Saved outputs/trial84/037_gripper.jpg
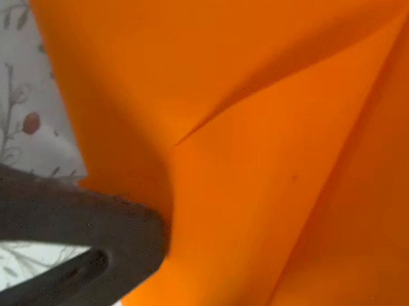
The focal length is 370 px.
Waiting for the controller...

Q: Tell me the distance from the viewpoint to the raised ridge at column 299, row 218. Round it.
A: 4 inches
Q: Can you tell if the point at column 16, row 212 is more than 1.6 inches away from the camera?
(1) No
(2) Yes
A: (2) Yes
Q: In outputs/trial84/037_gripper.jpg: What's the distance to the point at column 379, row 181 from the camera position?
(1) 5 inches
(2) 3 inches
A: (2) 3 inches
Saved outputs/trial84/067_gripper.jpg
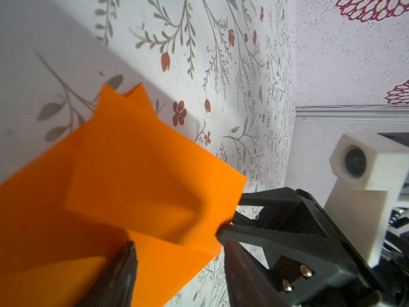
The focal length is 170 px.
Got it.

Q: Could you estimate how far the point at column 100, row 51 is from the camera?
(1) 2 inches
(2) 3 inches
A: (2) 3 inches
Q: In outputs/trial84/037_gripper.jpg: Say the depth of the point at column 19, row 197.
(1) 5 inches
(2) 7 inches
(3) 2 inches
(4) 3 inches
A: (4) 3 inches
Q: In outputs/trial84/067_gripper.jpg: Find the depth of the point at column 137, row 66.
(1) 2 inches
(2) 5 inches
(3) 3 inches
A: (3) 3 inches
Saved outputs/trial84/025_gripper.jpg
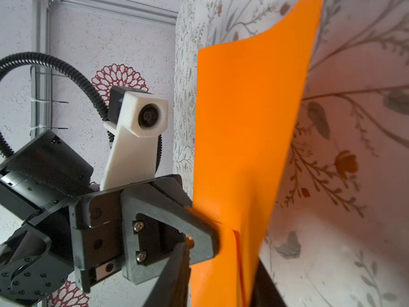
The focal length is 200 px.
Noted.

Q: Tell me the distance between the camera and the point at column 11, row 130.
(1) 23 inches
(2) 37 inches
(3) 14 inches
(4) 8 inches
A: (1) 23 inches
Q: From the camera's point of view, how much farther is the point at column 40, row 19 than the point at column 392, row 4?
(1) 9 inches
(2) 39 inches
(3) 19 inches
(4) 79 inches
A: (3) 19 inches
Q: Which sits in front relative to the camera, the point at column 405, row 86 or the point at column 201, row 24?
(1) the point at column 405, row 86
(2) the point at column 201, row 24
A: (1) the point at column 405, row 86
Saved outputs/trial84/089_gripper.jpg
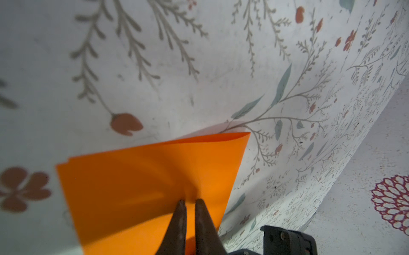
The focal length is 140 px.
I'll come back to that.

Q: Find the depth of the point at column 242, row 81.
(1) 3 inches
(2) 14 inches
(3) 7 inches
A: (1) 3 inches
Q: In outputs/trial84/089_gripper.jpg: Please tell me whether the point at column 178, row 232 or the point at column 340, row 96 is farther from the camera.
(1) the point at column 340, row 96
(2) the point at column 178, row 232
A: (1) the point at column 340, row 96
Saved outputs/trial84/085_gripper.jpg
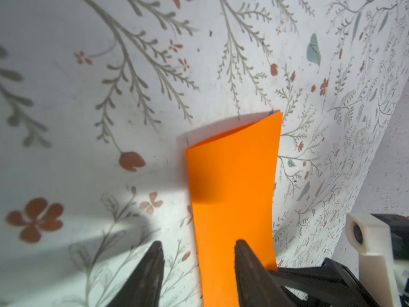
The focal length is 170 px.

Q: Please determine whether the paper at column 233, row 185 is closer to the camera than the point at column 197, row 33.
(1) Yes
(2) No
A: (2) No
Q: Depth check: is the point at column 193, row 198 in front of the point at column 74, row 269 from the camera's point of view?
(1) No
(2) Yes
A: (1) No
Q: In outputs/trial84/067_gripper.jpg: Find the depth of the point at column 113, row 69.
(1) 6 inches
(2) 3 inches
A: (2) 3 inches
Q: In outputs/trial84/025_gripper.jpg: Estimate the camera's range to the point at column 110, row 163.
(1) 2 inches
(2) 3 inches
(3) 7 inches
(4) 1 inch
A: (3) 7 inches
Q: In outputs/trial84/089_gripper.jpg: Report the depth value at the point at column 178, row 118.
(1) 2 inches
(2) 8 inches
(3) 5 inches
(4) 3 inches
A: (4) 3 inches
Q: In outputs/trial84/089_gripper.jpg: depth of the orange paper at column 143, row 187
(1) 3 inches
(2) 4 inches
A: (1) 3 inches
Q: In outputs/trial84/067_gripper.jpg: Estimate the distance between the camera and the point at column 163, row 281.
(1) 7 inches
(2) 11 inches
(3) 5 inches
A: (3) 5 inches
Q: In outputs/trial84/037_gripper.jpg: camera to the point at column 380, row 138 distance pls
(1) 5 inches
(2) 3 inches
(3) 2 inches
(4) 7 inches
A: (2) 3 inches
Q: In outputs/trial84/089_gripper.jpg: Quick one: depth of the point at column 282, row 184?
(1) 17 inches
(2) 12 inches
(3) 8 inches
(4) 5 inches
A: (3) 8 inches
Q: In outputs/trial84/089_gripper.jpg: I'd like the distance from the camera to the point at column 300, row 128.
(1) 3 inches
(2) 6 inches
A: (2) 6 inches
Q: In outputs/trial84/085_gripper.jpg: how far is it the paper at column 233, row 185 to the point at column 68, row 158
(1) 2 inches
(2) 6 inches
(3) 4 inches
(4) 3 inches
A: (3) 4 inches
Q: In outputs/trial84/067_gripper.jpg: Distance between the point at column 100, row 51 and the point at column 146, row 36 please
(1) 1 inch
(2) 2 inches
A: (1) 1 inch
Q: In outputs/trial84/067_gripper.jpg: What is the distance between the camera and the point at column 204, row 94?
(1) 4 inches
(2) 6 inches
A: (2) 6 inches
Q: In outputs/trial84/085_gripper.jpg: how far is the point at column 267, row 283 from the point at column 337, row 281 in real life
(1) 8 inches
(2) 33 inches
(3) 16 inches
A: (1) 8 inches
